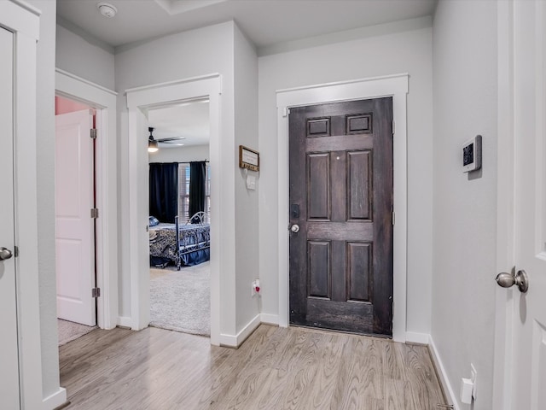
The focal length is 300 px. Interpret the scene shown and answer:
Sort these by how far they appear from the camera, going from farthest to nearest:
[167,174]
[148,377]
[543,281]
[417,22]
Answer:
[167,174]
[417,22]
[148,377]
[543,281]

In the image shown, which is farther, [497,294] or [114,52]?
[114,52]

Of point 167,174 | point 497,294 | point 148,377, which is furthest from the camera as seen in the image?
point 167,174

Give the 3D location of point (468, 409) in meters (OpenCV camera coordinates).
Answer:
(0.91, 0.95, 1.38)

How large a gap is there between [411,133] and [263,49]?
158 cm

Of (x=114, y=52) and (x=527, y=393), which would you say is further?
(x=114, y=52)

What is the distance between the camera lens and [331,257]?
261 cm

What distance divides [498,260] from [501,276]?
0.12 meters

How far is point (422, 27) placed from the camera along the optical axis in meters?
2.38

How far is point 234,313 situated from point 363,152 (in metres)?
1.71

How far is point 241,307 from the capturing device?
248 cm

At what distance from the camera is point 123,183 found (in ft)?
8.96

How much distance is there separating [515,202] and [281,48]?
242 centimetres

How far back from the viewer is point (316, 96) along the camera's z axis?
2645 mm

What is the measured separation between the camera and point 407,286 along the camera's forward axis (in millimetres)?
2436

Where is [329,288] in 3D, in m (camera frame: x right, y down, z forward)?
(0.50, 0.73, 2.61)

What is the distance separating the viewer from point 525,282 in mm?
919

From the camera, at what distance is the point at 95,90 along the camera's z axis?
255 centimetres

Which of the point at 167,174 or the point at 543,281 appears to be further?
the point at 167,174

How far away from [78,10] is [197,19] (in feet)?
2.85

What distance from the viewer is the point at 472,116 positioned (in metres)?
1.37

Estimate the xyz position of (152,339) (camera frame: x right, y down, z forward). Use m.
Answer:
(-1.03, 1.14, 2.52)

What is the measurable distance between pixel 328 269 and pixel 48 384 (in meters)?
2.03
